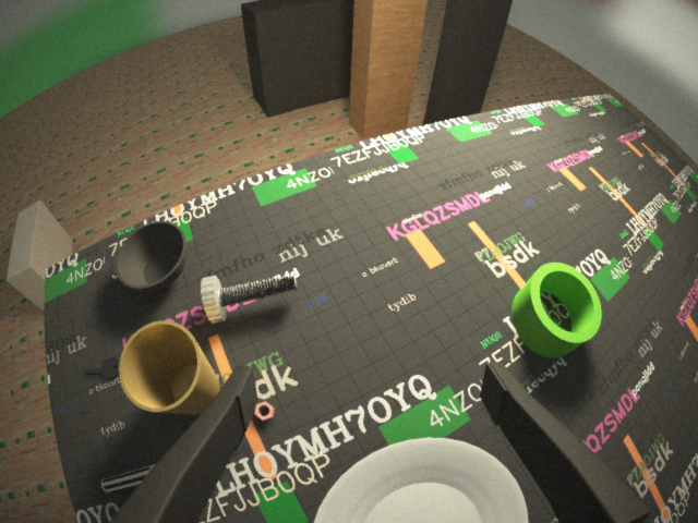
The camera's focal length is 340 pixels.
How far into the scene is the bolt near x=240, y=293, counting from the camera? No need to be exact. Tell me briefly.
Answer: It's roughly 33 cm from the lens.
Please report the distance between the lens and the screwdriver near x=125, y=479. No need to be exact. Tell me briefly.
Answer: Looks like 23 cm.
What depth does the camera see the cup near x=167, y=371 at? No need to be exact. Tell me briefly.
Answer: Approximately 29 cm.
The spot at x=302, y=118 or the key near x=106, y=368: which one is nearer the camera? Tell me briefly.
Answer: Going with the key near x=106, y=368.
how far away is the bowl near x=152, y=256 from the camera in this shot
No need to be exact. Tell me briefly.
Answer: Depth: 38 cm.
Judging from the image, how far is the nut near x=259, y=411 from the cup near x=167, y=371? No need to be exact. Tell me briefly.
Answer: Approximately 10 cm.
Which sits further from the lens, the spot at x=573, y=126 or the nut near x=259, y=411? Tell me briefly.
Answer: The spot at x=573, y=126 is farther.
